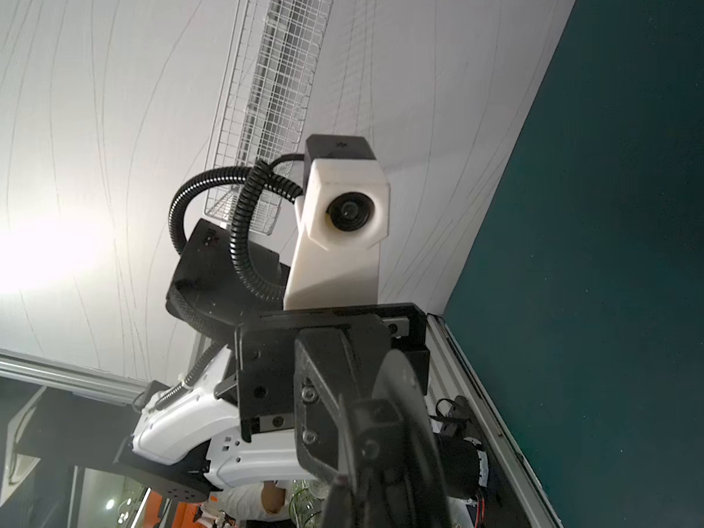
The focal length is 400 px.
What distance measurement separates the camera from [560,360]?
400mm

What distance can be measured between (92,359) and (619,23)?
3.122ft

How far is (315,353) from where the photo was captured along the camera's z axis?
0.158 metres

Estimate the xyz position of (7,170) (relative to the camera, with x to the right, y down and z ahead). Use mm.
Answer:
(-545, -137, 626)

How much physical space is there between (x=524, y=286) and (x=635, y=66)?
24.3cm

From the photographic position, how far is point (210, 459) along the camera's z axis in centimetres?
41.3

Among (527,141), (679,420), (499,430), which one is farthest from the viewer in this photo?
(527,141)

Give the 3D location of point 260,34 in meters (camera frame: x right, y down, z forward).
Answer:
(-0.130, -0.305, 0.573)

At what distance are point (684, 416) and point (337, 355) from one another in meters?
0.274

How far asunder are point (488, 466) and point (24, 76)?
802 mm

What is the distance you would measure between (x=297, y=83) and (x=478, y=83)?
27.4 cm

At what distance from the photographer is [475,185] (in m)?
0.661

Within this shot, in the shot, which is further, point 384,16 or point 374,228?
point 384,16

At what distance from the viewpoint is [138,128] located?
0.611m

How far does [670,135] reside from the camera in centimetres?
35.2

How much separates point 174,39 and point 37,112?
237 mm

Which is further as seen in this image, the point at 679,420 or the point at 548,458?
the point at 548,458

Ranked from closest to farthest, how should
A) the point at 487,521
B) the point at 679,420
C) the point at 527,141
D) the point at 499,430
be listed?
the point at 679,420 < the point at 487,521 < the point at 499,430 < the point at 527,141

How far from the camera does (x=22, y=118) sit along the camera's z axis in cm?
60.1

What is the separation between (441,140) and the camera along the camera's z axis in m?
0.633

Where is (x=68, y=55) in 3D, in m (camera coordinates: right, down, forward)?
(-0.408, -0.279, 0.575)

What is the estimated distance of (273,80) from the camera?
1.922ft

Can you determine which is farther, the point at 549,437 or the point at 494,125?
the point at 494,125
